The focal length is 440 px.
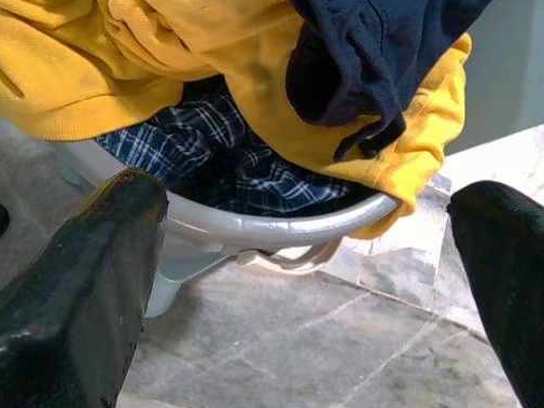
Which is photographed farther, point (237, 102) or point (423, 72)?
point (423, 72)

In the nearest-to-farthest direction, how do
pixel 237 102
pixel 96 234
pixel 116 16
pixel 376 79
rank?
pixel 96 234 → pixel 116 16 → pixel 376 79 → pixel 237 102

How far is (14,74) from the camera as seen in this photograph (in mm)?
195

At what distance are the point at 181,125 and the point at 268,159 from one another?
6.7 centimetres

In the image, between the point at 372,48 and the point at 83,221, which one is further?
the point at 372,48

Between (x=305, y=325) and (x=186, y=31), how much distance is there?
74.1 cm

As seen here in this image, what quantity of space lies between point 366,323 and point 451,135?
0.674 metres

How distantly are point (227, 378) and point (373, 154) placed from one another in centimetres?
61.6

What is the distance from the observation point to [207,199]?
0.289m

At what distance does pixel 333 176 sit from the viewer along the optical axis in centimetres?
30.4

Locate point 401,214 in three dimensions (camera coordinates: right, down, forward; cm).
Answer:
(9.3, 0.8, 31.2)

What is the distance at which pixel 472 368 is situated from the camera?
0.986 m

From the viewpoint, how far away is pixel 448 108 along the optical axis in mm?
324

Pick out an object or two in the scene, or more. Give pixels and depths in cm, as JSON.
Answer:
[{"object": "blue plaid cloth", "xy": [224, 155], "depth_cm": 29.2}]

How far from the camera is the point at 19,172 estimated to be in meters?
0.751

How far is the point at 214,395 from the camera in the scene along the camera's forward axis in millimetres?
774

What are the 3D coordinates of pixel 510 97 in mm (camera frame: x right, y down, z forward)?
(221, -99, 393)

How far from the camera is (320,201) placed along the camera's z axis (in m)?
0.300
